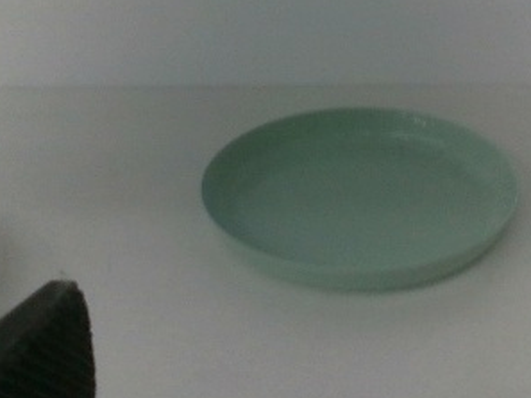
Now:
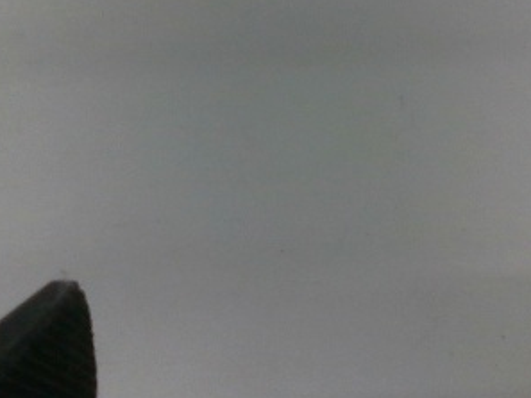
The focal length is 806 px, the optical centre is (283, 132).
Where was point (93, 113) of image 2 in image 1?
[178, 258]
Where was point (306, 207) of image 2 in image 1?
[384, 368]
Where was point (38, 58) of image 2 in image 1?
[127, 200]
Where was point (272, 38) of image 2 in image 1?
[349, 190]
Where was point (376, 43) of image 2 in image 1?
[451, 200]
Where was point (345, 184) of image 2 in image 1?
[423, 346]
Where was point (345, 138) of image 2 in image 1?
[422, 297]
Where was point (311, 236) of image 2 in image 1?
out of view
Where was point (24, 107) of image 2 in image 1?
[113, 250]
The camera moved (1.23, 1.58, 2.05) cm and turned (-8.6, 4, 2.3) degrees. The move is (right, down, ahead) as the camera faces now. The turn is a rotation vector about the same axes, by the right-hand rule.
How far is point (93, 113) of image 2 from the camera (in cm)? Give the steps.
Same point in image 1: (178, 258)
Lens distortion: small
With the camera's turn undone = (178, 258) rotated by (8.6, -4, -2.3) degrees = (124, 142)
Disparity in x = 124 - 93 = 31 px
Pixels from centre = 124 - 283 = -159 px
Depth = (focal length * move right - pixels from centre * move ahead) / disparity = (806 * 1.23 - (-159) * 2.05) / 31 = (991.38 - (-325.95)) / 31 = 1317.33 / 31 = 42.5 cm
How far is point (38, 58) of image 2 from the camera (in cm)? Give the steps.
Same point in image 1: (127, 200)
Lens distortion: small
With the camera's turn undone = (127, 200) rotated by (8.6, -4, -2.3) degrees = (68, 86)
Disparity in x = 68 - 38 = 30 px
Pixels from centre = 68 - 283 = -215 px
Depth = (focal length * move right - pixels from centre * move ahead) / disparity = (806 * 1.23 - (-215) * 2.05) / 30 = (991.38 - (-440.75)) / 30 = 1432.13 / 30 = 47.7 cm
